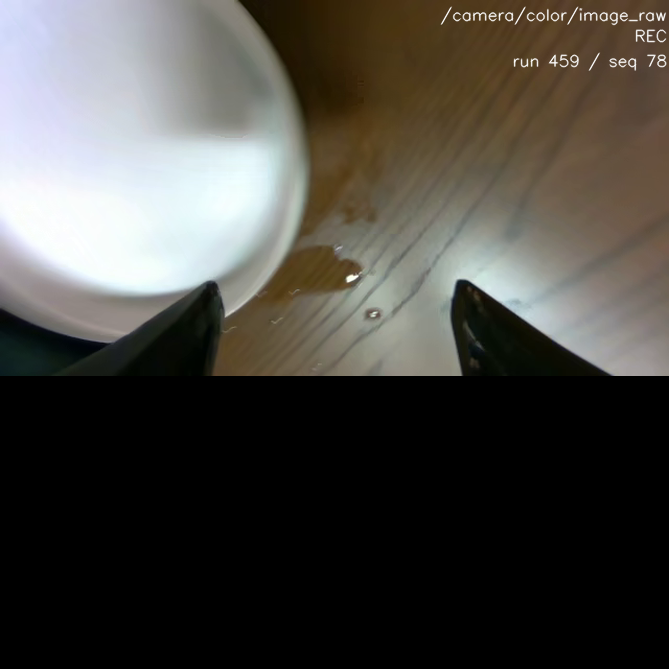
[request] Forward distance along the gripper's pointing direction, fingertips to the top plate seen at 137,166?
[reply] 9.5 centimeters
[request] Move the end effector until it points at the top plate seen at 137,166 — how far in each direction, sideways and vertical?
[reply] left by 10.4 centimeters; up by 0.6 centimeters
